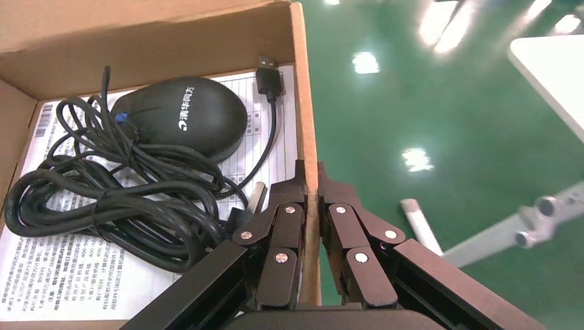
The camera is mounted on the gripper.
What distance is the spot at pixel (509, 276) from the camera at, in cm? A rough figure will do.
103 centimeters
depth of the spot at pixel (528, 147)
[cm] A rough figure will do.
129 centimeters
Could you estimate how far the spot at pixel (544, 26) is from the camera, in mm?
1704 millimeters
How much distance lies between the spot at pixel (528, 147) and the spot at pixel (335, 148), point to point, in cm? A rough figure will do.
87 centimeters
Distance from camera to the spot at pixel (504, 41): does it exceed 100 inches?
No
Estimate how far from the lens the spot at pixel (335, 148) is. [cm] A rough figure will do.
118 centimeters
